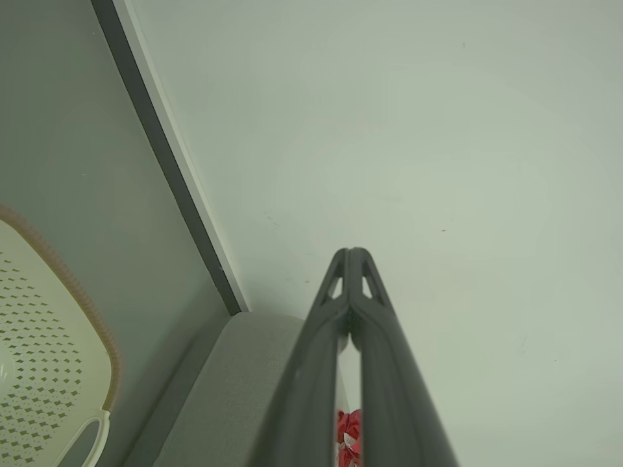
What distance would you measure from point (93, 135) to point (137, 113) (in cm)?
8.6

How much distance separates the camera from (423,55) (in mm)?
477

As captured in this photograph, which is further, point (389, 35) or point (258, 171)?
point (258, 171)

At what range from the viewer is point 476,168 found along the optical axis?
51.5 cm

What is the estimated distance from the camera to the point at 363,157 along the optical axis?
583 mm

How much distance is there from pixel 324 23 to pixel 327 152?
0.204 metres

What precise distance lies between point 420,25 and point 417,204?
0.938 feet

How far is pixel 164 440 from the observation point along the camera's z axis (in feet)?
1.831

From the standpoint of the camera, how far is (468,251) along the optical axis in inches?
23.15

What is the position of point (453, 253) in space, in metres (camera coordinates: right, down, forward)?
(0.283, 0.039, 0.597)

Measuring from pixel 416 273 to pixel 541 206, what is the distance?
0.262 m

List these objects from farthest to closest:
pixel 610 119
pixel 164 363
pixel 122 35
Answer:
pixel 164 363 > pixel 122 35 > pixel 610 119

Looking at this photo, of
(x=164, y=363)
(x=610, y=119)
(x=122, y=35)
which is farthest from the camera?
(x=164, y=363)

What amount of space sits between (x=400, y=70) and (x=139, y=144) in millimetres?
504

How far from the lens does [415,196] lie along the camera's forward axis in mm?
569

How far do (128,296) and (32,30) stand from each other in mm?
435

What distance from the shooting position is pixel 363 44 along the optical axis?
0.501m

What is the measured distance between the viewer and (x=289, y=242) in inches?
28.18

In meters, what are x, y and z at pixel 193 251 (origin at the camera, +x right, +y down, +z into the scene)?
(-0.274, 0.042, 0.768)

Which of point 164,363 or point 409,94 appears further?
point 164,363

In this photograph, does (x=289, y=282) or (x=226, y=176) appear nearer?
(x=226, y=176)

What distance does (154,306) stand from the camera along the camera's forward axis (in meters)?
0.659

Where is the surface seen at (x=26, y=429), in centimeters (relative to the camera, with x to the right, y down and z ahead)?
(-34.5, 23.7, 38.4)
